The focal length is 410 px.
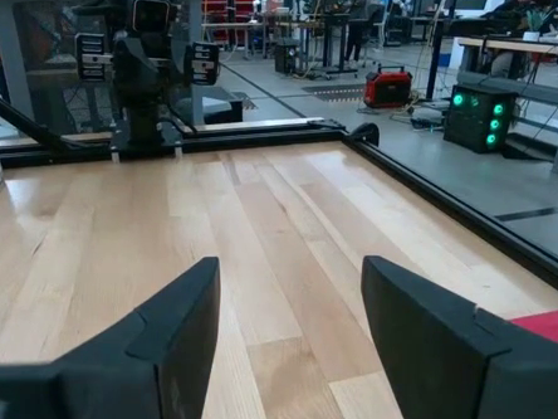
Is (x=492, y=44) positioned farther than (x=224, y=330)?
Yes

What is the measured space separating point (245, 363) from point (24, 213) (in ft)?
1.26

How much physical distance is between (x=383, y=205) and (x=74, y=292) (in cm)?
38.0

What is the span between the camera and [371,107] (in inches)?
166.33

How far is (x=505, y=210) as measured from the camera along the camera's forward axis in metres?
2.34

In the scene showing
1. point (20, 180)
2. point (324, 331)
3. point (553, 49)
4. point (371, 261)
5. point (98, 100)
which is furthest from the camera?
point (553, 49)

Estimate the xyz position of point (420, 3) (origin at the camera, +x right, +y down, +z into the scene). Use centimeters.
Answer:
(164.1, -240.3, 479.3)

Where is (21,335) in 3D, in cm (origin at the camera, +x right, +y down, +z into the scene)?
(-20.5, 10.0, 31.4)

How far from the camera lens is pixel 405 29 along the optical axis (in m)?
5.02

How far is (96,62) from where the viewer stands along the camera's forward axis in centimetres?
50.0

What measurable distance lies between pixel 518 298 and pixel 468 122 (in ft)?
10.62

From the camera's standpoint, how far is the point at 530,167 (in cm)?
295.8

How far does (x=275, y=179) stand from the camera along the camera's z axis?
0.62m

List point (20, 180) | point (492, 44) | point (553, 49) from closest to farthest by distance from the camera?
point (20, 180)
point (553, 49)
point (492, 44)

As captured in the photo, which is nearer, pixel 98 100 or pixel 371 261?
pixel 371 261

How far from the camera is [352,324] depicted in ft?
1.08

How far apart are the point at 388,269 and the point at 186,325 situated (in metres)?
0.05

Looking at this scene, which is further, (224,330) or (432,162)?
(432,162)

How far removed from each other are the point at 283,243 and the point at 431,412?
37.2 centimetres

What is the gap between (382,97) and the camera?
13.667 ft

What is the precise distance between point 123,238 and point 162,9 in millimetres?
299

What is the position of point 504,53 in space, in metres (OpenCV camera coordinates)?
(1.768, -1.225, 3.258)

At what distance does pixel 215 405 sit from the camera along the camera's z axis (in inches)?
10.22
